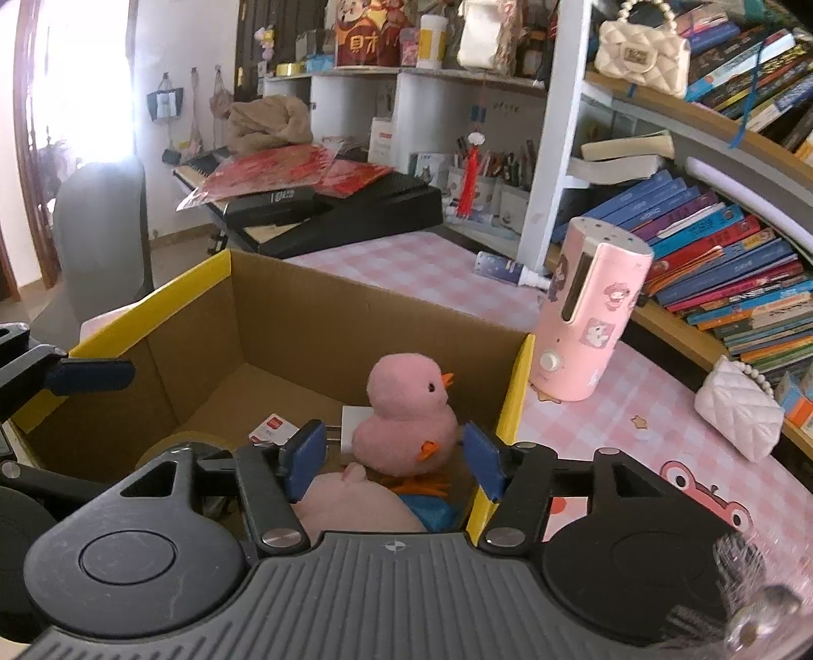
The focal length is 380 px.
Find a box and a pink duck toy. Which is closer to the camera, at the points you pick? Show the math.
Box: at (247, 337), depth ≈ 31.6 cm
Pink duck toy: at (410, 431), depth ≈ 20.7 cm
Depths: 20.7 < 31.6
Closer: pink duck toy
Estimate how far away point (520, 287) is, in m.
0.510
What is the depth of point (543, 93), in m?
0.553
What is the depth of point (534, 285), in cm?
50.5
